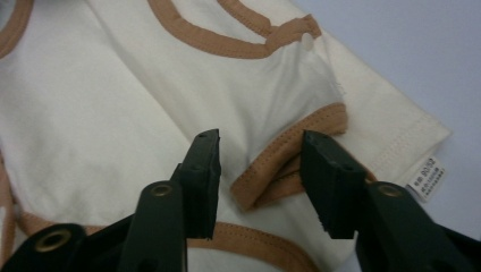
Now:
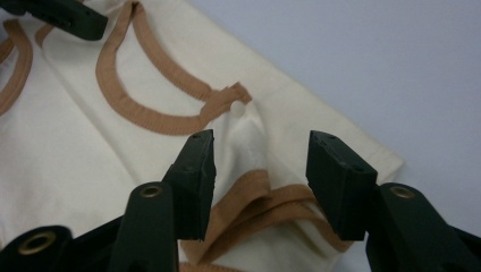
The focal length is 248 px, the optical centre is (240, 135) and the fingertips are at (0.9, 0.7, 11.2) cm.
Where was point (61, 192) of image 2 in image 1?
[76, 141]
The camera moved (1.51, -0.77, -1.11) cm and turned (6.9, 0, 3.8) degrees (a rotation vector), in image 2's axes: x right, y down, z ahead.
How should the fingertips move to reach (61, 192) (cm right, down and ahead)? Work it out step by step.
In image 1: (76, 141)
Lens distortion: small
Without the rotation = (76, 141) rotated by (-6.9, 0, -3.8) degrees = (76, 182)
Disparity in x = 76 - 61 = 15 px
Pixels from centre = 76 - 240 = -164 px
Depth = (focal length * move right - pixels from centre * move ahead) / disparity = (248 * 1.51 - (-164) * (-1.11)) / 15 = (374.48 - 182.04) / 15 = 192.44 / 15 = 12.8 cm
Right of the camera = (x - centre x) * depth / focal length = (61 - 240) * 12.8 / 248 = -9.2 cm
Down from the camera = (y - centre y) * depth / focal length = (192 - 135) * 12.8 / 248 = 2.9 cm
Offset = (right, down, depth) - fingertips = (-9.2, 2.9, 12.8) - (0.9, 0.7, 11.2) = (-10.1, 2.2, 1.6) cm
Would closing now pinch that exact spot? no
